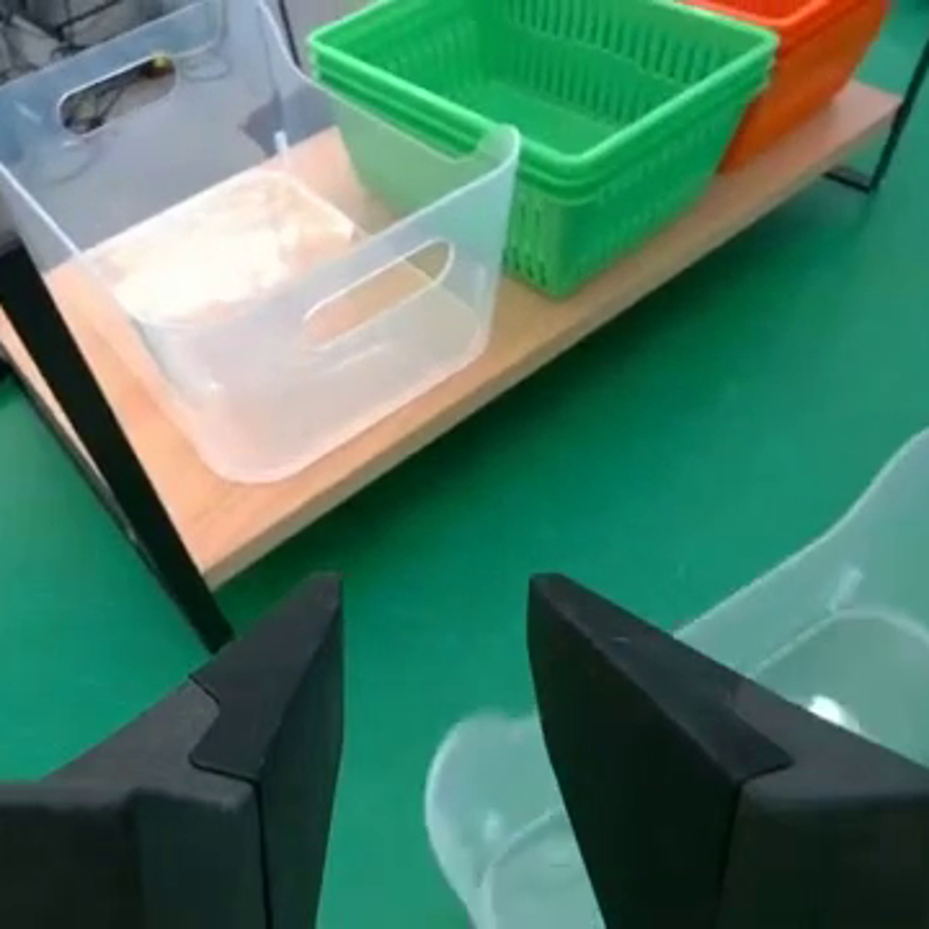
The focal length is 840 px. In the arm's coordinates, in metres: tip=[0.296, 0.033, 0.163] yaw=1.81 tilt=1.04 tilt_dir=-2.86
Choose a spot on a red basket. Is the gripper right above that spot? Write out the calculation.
Red basket: pixel (821, 50)
Where the gripper would land: (432, 914)
Offset right in the picture ≈ 0.180 m
Offset up in the picture ≈ 0.300 m
Picture right, in the arm's axes = (cos(yaw), sin(yaw)) = (cos(1.81), sin(1.81)) = (-0.237, 0.972)
Picture up, in the arm's axes = (-sin(yaw), cos(yaw)) = (-0.972, -0.237)
Move = offset right · picture right + offset up · picture up = 0.180 · (-0.237, 0.972) + 0.300 · (-0.972, -0.237) = (-0.334, 0.104) m
Goal = tip + move = (0.296, 0.033) + (-0.334, 0.104) = (-0.038, 0.137) m
Length of the move = √((-0.334)² + 0.104²) = 0.350 m
Lined up (within 0.02 m)? 0.350 ≥ 0.02, so no
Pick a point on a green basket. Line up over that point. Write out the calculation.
Green basket: pixel (620, 78)
Where the gripper would land: (432, 914)
Offset right in the picture ≈ 0.098 m
Offset up in the picture ≈ 0.302 m
Picture right, in the arm's axes = (cos(yaw), sin(yaw)) = (cos(1.81), sin(1.81)) = (-0.237, 0.972)
Picture up, in the arm's axes = (-sin(yaw), cos(yaw)) = (-0.972, -0.237)
Move = offset right · picture right + offset up · picture up = 0.098 · (-0.237, 0.972) + 0.302 · (-0.972, -0.237) = (-0.317, 0.024) m
Goal = tip + move = (0.296, 0.033) + (-0.317, 0.024) = (-0.021, 0.057) m
Length of the move = √((-0.317)² + 0.024²) = 0.318 m
Lined up to begin with (within 0.02 m)? 0.318 ≥ 0.02, so no
